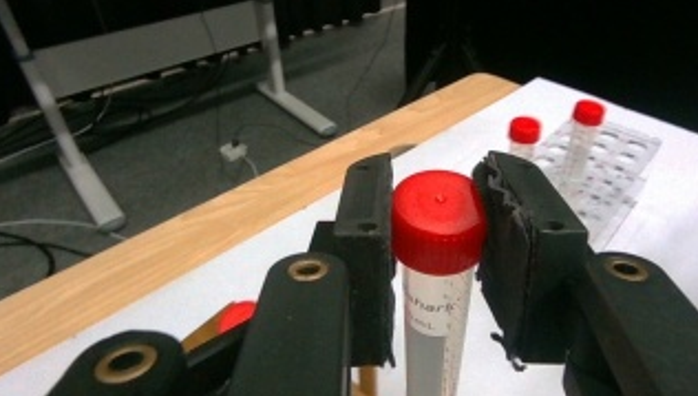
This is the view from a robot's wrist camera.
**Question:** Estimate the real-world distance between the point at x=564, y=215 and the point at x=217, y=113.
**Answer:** Approx. 192.4 centimetres

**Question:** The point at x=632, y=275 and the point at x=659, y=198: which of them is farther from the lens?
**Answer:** The point at x=659, y=198

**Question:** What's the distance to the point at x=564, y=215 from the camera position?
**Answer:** Approx. 7.4 centimetres

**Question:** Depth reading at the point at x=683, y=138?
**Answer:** Approx. 50.9 centimetres

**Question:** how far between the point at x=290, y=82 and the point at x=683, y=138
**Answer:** Approx. 174.8 centimetres

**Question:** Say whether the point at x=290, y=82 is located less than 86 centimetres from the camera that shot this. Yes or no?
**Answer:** No

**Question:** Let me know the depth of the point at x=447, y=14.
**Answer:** Approx. 147.8 centimetres

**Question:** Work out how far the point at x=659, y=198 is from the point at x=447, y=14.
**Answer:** Approx. 119.5 centimetres

